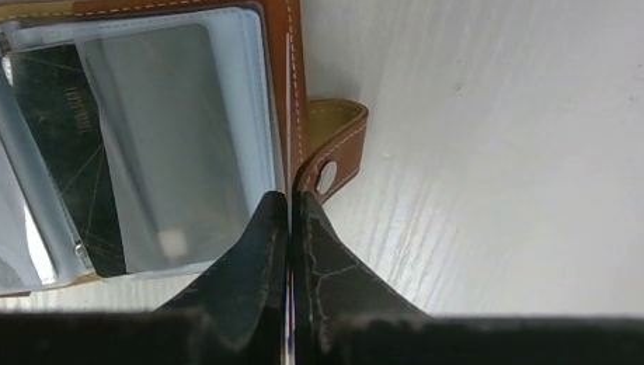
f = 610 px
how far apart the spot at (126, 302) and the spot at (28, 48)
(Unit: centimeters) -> roughly 11.2 cm
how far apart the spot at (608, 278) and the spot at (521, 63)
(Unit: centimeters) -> roughly 12.3 cm
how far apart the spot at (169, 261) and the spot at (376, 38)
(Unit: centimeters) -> roughly 9.8 cm
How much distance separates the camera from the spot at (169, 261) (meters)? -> Depth: 0.200 m.
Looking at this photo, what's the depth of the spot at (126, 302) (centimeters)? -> The depth is 22.7 cm.
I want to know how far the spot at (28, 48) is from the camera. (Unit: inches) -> Somewhere near 5.8 in.
